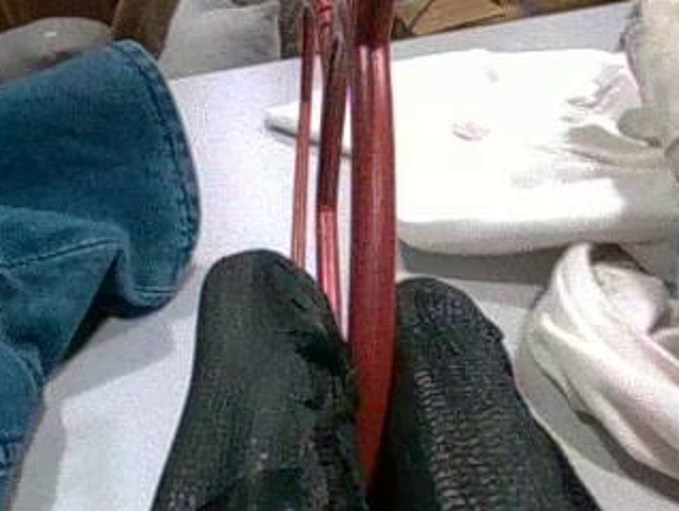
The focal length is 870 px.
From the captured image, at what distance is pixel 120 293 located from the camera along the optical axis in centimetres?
33.8

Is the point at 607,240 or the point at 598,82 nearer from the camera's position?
the point at 607,240

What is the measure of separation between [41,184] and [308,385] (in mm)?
302

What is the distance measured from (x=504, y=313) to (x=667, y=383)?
0.094m

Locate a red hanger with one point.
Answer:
(372, 155)

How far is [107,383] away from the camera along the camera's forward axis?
12.32 inches

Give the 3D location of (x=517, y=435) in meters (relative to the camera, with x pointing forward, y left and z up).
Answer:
(0.067, -0.013, -0.014)

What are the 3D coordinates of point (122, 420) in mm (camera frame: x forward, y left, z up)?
(292, 74, -56)

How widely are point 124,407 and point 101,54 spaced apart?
148mm

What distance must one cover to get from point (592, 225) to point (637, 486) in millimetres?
105

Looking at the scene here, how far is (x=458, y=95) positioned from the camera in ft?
1.636

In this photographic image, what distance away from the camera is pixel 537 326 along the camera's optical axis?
287mm

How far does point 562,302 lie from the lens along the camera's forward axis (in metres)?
0.275

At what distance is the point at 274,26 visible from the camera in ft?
4.242

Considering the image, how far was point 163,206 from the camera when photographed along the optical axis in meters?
0.357

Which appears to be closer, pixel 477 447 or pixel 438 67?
pixel 477 447

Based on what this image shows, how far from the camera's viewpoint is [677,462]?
225 millimetres

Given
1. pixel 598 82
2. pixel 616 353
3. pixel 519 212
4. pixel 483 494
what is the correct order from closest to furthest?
pixel 483 494, pixel 616 353, pixel 519 212, pixel 598 82
